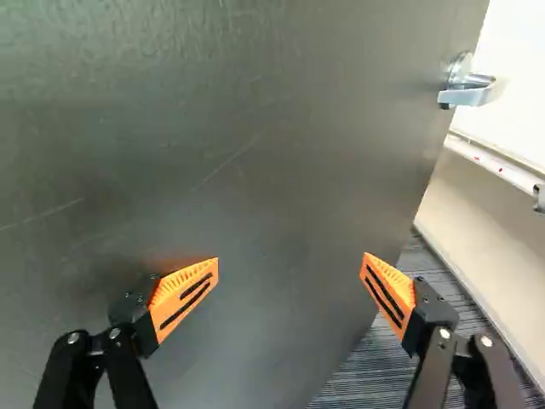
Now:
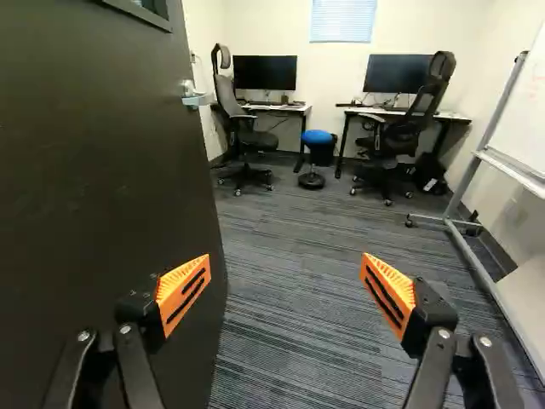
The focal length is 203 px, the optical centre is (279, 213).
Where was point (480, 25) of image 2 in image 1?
out of view
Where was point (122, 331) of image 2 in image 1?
on the gripper
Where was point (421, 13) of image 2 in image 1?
out of view
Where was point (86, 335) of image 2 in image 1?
on the gripper
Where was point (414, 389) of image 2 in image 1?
on the gripper
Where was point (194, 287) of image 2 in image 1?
on the gripper
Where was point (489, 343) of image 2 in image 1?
on the gripper
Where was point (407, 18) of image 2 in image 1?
out of view
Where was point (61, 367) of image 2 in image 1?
on the gripper
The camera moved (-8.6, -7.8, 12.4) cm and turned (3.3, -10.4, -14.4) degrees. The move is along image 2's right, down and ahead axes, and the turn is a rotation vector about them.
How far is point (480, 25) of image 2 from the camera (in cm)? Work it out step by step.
Same point in image 1: out of view, so can't triangulate
Estimated depth ≈ 197.5 cm
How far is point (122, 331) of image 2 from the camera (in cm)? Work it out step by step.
Same point in image 1: it moves with the camera, so can't triangulate
Estimated depth ≈ 10.1 cm
